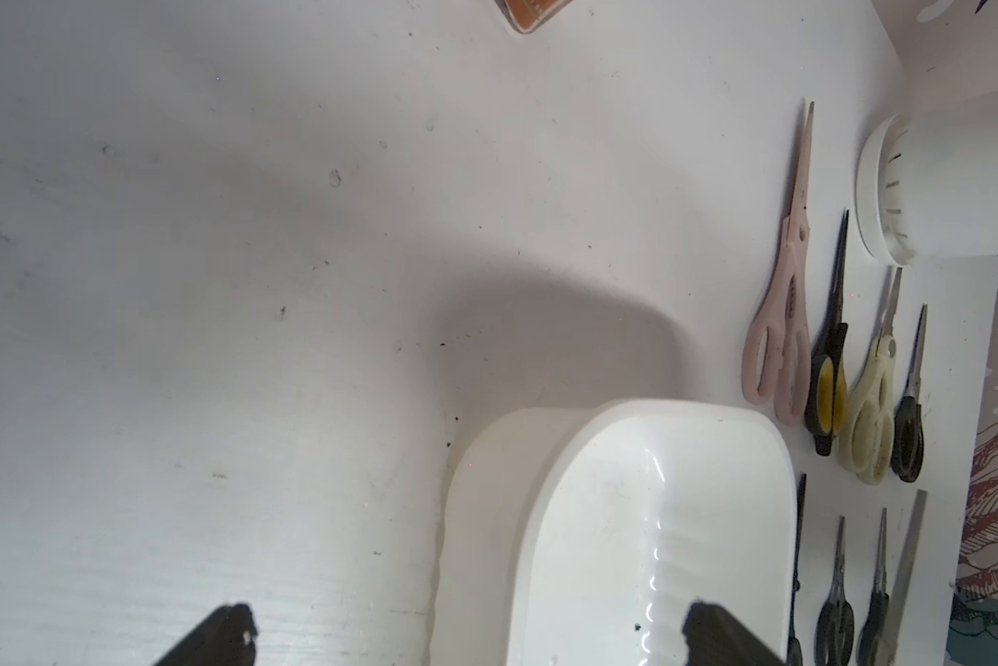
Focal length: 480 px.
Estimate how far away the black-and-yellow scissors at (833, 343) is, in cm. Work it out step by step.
Physical span: about 16.2 cm
Endpoints: (819, 454), (847, 238)
Span in the image = sqrt((847 - 819)^2 + (454 - 238)^2) = 218 px
Distance from the camera = focal length * physical span / span in the image = 480 * 16.2 / 218 = 35.7 cm
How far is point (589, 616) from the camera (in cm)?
23.9
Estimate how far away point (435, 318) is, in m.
0.191
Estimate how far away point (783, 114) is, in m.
0.331
